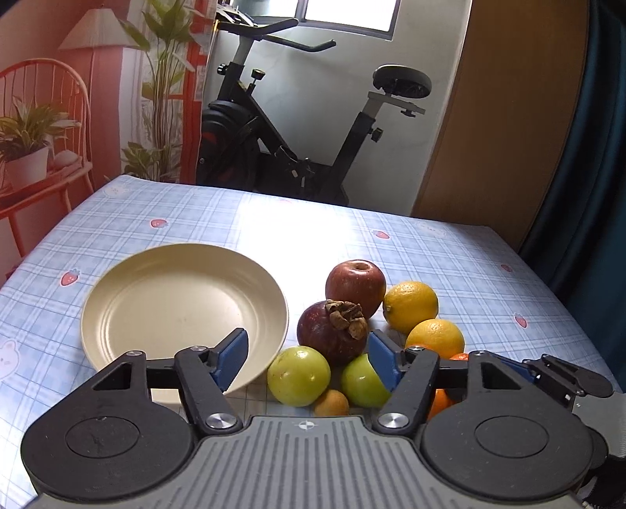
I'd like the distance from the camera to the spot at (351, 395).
19.3 cm

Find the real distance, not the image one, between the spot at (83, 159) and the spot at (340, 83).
101.8 cm

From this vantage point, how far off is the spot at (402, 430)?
5.6 cm

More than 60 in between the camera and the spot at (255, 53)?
no

